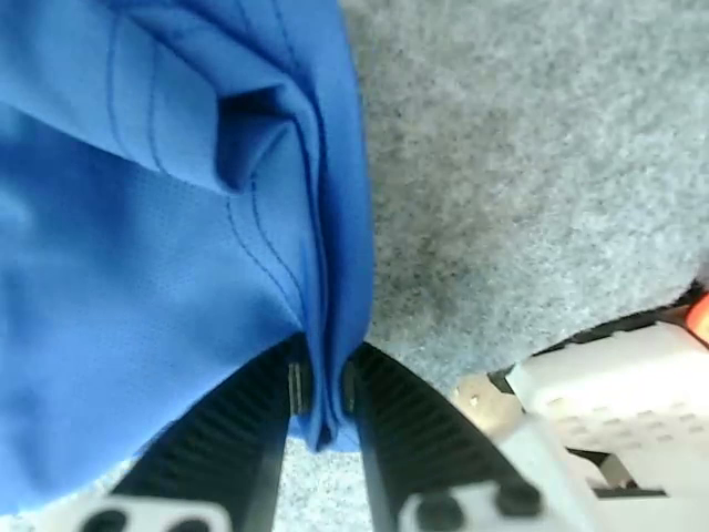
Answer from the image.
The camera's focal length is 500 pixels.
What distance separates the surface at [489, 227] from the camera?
13.2 cm

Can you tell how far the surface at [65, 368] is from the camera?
12.6 cm

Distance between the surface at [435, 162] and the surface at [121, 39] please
7.0 cm

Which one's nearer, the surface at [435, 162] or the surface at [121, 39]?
the surface at [121, 39]

